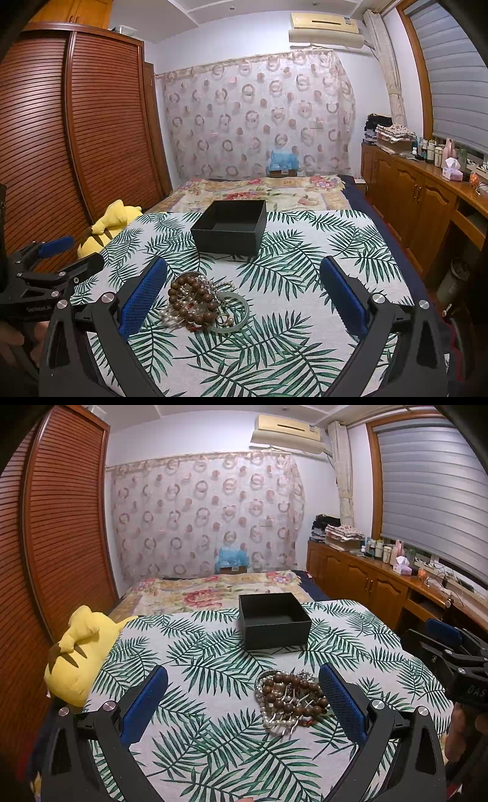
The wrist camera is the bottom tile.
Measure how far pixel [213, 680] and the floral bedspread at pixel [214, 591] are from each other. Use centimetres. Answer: about 107 cm
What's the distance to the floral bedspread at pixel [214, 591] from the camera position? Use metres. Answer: about 1.32 m
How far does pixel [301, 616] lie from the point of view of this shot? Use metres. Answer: about 0.38 m
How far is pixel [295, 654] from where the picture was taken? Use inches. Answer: about 13 in
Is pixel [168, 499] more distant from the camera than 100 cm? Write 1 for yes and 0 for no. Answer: 1
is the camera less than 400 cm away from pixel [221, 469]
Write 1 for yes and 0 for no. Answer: 1
